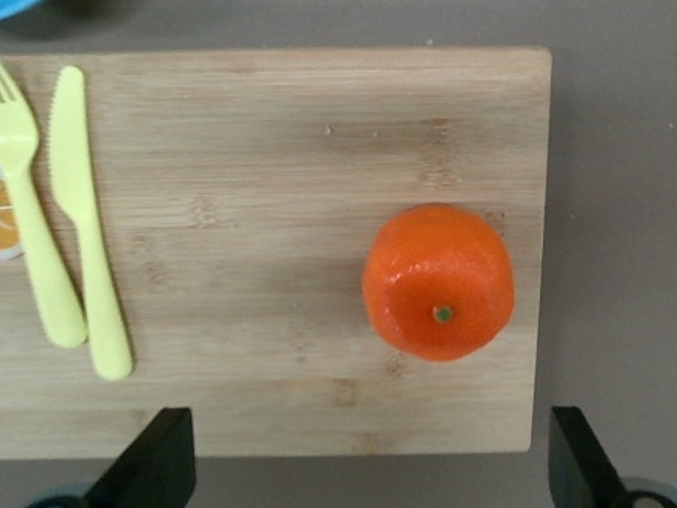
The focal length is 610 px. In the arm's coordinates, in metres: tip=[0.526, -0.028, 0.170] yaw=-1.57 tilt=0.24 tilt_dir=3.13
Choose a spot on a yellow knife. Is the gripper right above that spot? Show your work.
Yellow knife: pixel (72, 181)
Spot straight below the gripper: (389, 240)
Error right in the image ~ -0.161 m
Error up in the image ~ 0.022 m
Image right, in the arm's axes = (cos(yaw), sin(yaw)) = (cos(-1.57), sin(-1.57)) = (0.001, -1.000)
Image up, in the arm's axes = (-sin(yaw), cos(yaw)) = (1.000, 0.001)
Move = error right * image right + error up * image up = -0.161 * (0.001, -1.000) + 0.022 * (1.000, 0.001) = (0.022, 0.161) m
Goal = tip + move = (0.526, -0.028) + (0.022, 0.161) = (0.548, 0.133) m
Distance to move = sqrt(0.022**2 + 0.161**2) = 0.162 m
Lined up (within 0.02 m)? 0.162 >= 0.02, so no
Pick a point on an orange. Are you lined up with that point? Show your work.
Orange: pixel (439, 275)
Spot straight below the gripper: (389, 240)
Error right in the image ~ 0.023 m
Error up in the image ~ -0.009 m
Image right, in the arm's axes = (cos(yaw), sin(yaw)) = (cos(-1.57), sin(-1.57)) = (0.001, -1.000)
Image up, in the arm's axes = (-sin(yaw), cos(yaw)) = (1.000, 0.001)
Move = error right * image right + error up * image up = 0.023 * (0.001, -1.000) + (-0.009) * (1.000, 0.001) = (-0.009, -0.023) m
Goal = tip + move = (0.526, -0.028) + (-0.009, -0.023) = (0.517, -0.051) m
Distance to move = sqrt((-0.009)**2 + (-0.023)**2) = 0.025 m
Lined up (within 0.02 m)? 0.025 >= 0.02, so no
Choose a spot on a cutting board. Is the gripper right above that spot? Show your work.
Cutting board: pixel (252, 169)
Spot straight below the gripper: (389, 240)
Error right in the image ~ -0.070 m
Error up in the image ~ 0.025 m
Image right, in the arm's axes = (cos(yaw), sin(yaw)) = (cos(-1.57), sin(-1.57)) = (0.001, -1.000)
Image up, in the arm's axes = (-sin(yaw), cos(yaw)) = (1.000, 0.001)
Move = error right * image right + error up * image up = -0.070 * (0.001, -1.000) + 0.025 * (1.000, 0.001) = (0.025, 0.070) m
Goal = tip + move = (0.526, -0.028) + (0.025, 0.070) = (0.551, 0.042) m
Distance to move = sqrt(0.025**2 + 0.070**2) = 0.074 m
Lined up (within 0.02 m)? 0.074 >= 0.02, so no
